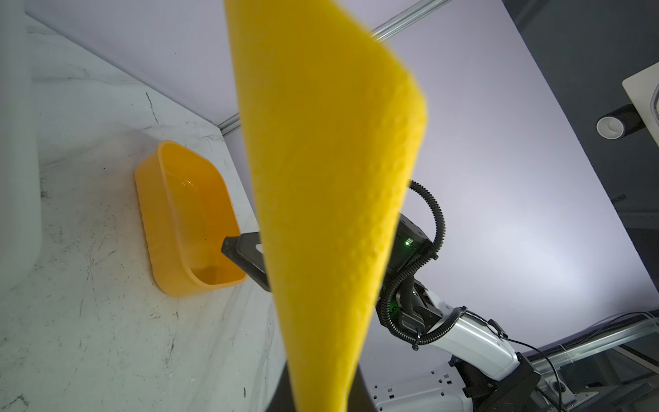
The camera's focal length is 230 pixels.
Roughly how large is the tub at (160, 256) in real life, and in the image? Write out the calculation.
Actual size ≈ 24.2 cm
Edge pixels: (173, 141), (204, 292)
Size in pixels = √((204 − 173)² + (292 − 141)²) = 154 px
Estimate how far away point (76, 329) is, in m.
0.230
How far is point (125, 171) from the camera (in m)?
0.360
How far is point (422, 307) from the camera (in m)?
0.301
